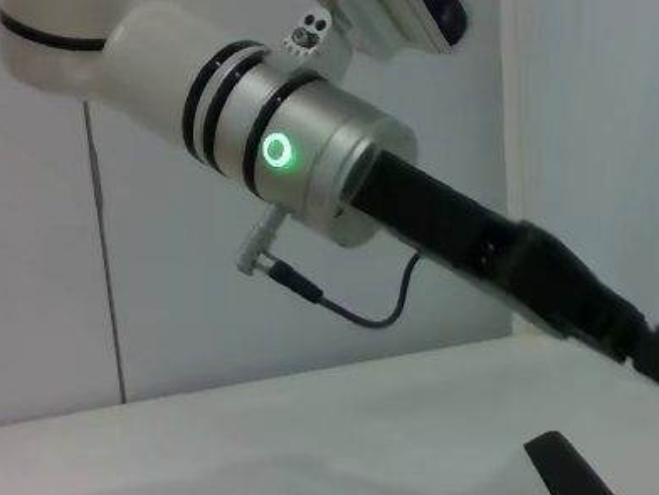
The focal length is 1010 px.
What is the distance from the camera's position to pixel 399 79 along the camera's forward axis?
84.4 centimetres

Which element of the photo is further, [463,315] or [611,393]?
[463,315]

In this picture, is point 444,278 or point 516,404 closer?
point 516,404

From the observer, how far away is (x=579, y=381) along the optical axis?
77.0 cm

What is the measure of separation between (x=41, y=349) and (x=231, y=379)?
14.8 cm

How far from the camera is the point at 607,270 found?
2.663ft

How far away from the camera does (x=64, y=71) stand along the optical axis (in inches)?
16.22

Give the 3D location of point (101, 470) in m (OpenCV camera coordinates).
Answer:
(-0.142, 0.139, 0.646)

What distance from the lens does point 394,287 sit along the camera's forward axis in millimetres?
875

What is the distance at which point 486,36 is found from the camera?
872mm

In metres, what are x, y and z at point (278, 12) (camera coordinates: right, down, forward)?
(-0.038, -0.178, 0.791)

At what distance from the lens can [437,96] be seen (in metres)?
0.862

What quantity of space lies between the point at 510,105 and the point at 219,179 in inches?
10.60

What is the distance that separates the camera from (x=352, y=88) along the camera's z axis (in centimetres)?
83.0

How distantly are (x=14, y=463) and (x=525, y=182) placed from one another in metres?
0.479

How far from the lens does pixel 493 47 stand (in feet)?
2.879

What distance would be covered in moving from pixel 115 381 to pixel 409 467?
0.272m

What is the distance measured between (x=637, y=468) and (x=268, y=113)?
0.340 metres

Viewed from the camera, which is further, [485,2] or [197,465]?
[485,2]

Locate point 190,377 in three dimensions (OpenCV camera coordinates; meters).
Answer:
(-0.109, 0.103, 0.810)

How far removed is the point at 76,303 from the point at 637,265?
424 mm
